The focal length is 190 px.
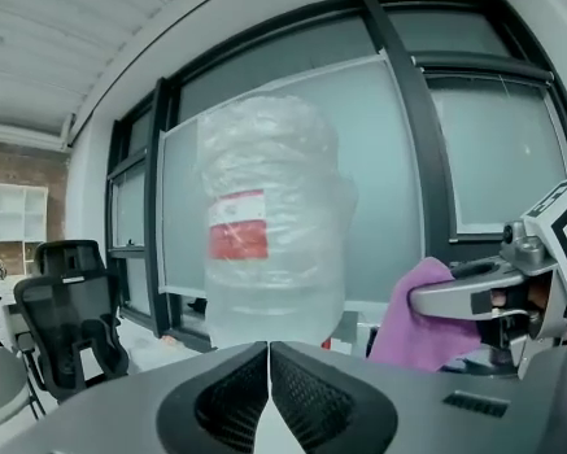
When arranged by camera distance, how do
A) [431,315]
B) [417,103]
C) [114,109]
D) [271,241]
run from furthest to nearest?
[114,109]
[417,103]
[271,241]
[431,315]

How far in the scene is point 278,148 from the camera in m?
0.257

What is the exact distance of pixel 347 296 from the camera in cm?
82.3

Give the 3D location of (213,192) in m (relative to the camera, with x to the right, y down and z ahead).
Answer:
(-0.106, -0.054, 0.287)

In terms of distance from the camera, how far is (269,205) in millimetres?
262

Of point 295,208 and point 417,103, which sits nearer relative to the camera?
point 295,208

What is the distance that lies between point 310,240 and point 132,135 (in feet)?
7.904

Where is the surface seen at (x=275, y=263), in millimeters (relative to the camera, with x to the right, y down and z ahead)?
(-10, 50, 261)

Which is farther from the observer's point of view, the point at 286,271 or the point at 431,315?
the point at 286,271

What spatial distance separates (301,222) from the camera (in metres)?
0.265

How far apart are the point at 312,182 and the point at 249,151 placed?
0.095 m

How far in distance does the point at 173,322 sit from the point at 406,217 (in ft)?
5.318

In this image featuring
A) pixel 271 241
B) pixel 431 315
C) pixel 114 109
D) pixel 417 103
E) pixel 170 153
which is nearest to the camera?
pixel 431 315

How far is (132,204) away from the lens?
149.5cm

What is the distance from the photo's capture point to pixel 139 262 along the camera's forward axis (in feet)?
4.829

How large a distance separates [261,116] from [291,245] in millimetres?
188

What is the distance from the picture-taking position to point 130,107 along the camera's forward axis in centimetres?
154.5

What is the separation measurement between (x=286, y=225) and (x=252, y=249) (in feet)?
0.187

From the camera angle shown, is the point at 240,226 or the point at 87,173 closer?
the point at 240,226

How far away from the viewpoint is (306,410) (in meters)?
0.067

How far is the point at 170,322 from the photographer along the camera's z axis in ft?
4.080

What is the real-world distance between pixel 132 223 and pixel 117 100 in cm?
131.4

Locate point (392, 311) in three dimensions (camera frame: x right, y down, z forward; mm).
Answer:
(111, 82, 173)
